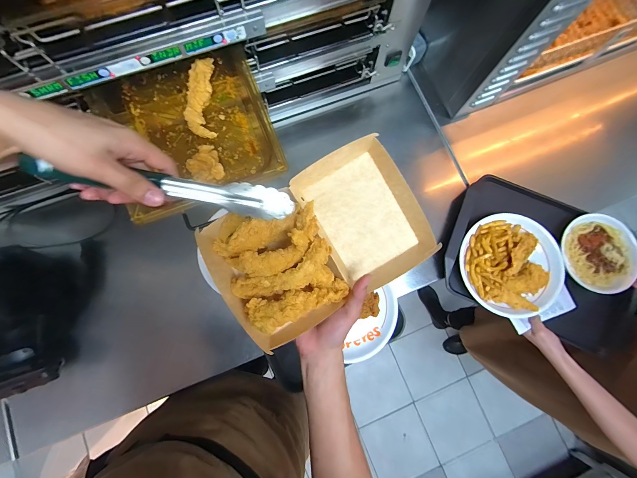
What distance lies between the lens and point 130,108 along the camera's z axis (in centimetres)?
48.6

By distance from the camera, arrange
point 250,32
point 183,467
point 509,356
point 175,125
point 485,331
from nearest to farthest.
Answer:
point 183,467 → point 250,32 → point 175,125 → point 509,356 → point 485,331

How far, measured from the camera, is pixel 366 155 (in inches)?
15.34

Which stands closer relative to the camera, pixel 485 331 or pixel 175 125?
pixel 175 125

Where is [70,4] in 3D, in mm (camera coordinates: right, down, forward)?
(-307, -291, 341)

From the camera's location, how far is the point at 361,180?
15.41 inches

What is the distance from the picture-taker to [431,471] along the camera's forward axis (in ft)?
4.272

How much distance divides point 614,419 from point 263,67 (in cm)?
92.8

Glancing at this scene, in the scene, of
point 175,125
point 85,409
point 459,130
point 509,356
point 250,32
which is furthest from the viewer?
point 509,356

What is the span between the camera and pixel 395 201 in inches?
15.45

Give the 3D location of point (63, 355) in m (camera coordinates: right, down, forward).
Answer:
(-0.516, 0.236, 0.556)

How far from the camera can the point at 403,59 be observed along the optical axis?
643 millimetres

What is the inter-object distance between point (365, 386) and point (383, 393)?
88 mm

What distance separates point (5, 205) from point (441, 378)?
5.438 feet

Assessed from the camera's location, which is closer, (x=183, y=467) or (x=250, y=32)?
(x=183, y=467)

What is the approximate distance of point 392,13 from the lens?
510 millimetres

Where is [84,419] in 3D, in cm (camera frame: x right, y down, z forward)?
(-47.3, 36.3, 55.5)

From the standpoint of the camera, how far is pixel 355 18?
521 millimetres

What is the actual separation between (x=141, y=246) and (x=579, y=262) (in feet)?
3.208

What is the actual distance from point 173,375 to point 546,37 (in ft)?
3.250

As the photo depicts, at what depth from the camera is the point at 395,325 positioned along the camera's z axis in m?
0.570

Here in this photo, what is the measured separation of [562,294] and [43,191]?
1160 mm

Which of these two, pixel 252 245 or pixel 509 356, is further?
pixel 509 356
